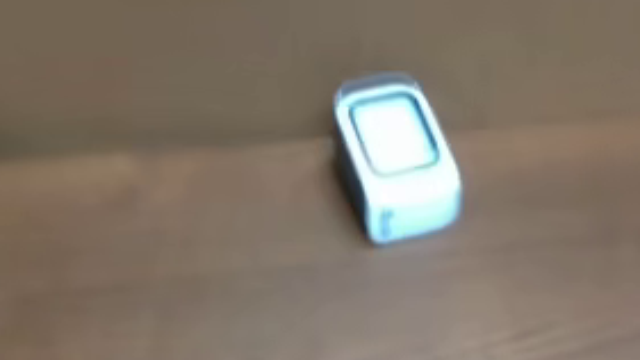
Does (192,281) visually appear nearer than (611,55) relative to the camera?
Yes

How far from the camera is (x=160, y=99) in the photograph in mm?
736

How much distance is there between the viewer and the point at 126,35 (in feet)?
2.224

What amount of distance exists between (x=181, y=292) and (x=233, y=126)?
205mm

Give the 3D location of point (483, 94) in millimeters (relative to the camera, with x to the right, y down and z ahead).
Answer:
(169, -90, 782)

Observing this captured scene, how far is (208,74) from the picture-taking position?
721 millimetres

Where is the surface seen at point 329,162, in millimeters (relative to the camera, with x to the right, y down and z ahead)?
(8, -18, 762)

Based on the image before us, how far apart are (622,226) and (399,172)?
22.8cm

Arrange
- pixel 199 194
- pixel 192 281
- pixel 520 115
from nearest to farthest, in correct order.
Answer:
pixel 192 281 → pixel 199 194 → pixel 520 115

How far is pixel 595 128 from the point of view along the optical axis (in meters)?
0.817

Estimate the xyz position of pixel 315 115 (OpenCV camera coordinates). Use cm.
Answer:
(-0.6, -6.8, 77.4)

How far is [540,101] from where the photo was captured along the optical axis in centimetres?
80.1

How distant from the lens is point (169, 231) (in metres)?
0.688

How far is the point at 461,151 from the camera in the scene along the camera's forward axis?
78.2 cm

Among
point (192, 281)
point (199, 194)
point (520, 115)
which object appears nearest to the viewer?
point (192, 281)

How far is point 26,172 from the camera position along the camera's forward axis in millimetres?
731

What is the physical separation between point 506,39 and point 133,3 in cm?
36.2

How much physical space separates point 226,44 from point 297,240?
7.76 inches

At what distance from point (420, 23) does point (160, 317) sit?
14.23 inches

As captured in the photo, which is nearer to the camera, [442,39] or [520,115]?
[442,39]

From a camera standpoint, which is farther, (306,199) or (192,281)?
(306,199)

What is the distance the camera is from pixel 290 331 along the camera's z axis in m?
0.621

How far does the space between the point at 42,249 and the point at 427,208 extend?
35.3 centimetres
